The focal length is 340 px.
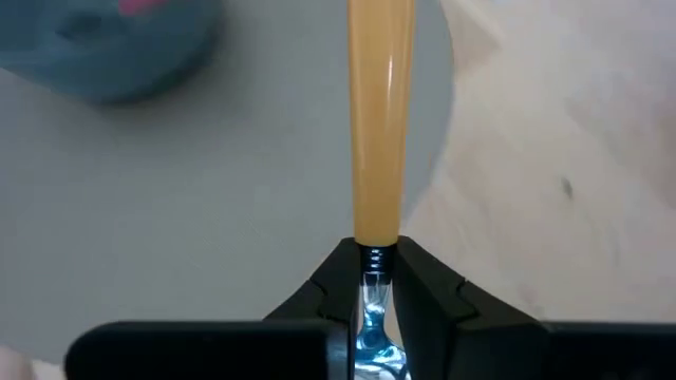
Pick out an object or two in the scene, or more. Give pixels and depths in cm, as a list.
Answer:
- orange-handled utensil (377, 126): 8.0 cm

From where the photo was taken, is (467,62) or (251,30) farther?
(251,30)

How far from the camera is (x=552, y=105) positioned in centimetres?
21.0

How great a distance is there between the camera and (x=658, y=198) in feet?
0.611

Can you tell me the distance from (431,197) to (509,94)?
87 millimetres

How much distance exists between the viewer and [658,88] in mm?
208

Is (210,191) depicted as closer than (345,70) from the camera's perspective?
Yes

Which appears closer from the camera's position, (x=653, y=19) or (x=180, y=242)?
(x=180, y=242)

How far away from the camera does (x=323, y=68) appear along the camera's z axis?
0.229 m

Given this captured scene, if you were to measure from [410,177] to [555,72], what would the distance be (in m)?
0.120

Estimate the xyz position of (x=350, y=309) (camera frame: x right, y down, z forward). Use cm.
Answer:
(0.2, 2.1, 6.2)

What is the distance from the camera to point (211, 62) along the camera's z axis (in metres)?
0.237

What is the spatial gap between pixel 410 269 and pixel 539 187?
0.150 m

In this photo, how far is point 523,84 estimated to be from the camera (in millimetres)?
216

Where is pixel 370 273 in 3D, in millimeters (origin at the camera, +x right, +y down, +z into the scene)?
(9, 22, 94)

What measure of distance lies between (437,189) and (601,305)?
0.099 m

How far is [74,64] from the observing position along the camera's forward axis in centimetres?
18.0

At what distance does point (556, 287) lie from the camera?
0.175m
